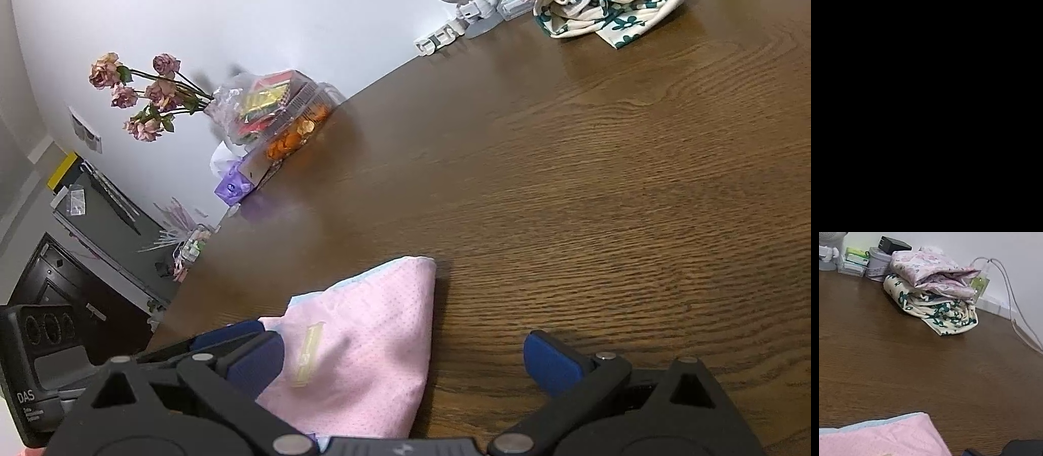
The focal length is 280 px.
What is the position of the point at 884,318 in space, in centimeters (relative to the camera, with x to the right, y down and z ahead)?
(-7.3, -4.1, 43.8)

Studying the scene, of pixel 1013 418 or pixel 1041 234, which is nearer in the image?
pixel 1013 418

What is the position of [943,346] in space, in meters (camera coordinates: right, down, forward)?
(0.020, 0.004, 0.438)

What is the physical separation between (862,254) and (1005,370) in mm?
393

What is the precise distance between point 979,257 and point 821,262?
0.42 meters

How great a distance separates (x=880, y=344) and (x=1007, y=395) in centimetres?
19.9

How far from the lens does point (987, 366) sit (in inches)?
17.56

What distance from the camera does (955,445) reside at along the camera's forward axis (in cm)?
25.8

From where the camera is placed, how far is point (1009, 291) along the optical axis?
81.9 centimetres

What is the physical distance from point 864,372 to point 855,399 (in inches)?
1.88

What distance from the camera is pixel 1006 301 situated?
814 millimetres

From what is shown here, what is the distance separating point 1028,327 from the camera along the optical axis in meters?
0.91

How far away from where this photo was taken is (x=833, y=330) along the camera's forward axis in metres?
0.35

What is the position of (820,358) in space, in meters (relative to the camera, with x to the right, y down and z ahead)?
(-0.121, 0.014, 0.286)

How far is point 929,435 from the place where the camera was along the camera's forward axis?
218 mm

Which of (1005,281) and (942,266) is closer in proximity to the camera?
(942,266)

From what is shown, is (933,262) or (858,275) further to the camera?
(858,275)

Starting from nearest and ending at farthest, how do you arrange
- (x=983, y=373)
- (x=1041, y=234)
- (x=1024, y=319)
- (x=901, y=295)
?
(x=983, y=373) < (x=901, y=295) < (x=1041, y=234) < (x=1024, y=319)

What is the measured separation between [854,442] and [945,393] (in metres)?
0.17

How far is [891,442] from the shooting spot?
0.19 m

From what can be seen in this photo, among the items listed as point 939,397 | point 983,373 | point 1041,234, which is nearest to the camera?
point 939,397

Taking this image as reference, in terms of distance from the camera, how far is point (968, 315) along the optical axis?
531mm

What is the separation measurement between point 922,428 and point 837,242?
473mm
